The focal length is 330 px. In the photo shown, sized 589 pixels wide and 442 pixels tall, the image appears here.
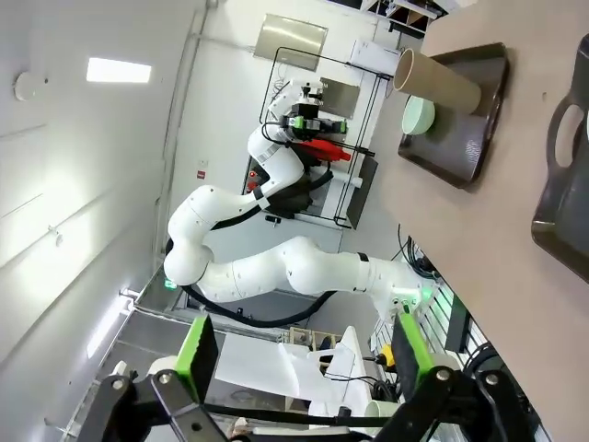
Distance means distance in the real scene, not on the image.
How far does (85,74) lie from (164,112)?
156.3cm

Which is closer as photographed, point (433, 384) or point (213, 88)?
point (433, 384)

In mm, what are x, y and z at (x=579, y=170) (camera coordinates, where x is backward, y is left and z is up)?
(-296, -338, 71)

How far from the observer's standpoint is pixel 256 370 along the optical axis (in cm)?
96.9

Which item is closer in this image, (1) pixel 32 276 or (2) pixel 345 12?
(1) pixel 32 276

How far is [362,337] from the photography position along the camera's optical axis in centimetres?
306.7

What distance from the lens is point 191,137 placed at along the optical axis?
394.8 centimetres

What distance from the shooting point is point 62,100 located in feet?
5.114

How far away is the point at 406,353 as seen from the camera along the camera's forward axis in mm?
113

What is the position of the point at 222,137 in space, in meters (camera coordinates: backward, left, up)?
(-3.980, 0.956, 1.145)

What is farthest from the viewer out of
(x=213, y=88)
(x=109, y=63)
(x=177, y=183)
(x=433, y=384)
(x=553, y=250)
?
(x=177, y=183)

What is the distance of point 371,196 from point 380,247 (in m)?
0.833

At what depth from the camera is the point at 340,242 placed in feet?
15.142

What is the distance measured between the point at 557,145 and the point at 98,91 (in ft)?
8.306

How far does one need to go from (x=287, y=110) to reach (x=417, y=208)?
392 mm

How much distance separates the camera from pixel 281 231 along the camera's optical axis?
4466 millimetres

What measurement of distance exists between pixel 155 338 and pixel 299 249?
2.748 meters

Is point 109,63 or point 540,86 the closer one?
point 540,86

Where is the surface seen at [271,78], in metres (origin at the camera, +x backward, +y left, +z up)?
(-3.775, 0.330, 1.835)

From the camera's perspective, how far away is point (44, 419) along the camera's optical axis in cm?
165.7

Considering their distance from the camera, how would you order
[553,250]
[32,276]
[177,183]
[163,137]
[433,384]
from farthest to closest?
1. [177,183]
2. [163,137]
3. [32,276]
4. [553,250]
5. [433,384]

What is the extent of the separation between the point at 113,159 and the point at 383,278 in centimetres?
245.6

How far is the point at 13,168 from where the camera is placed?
127.3 cm
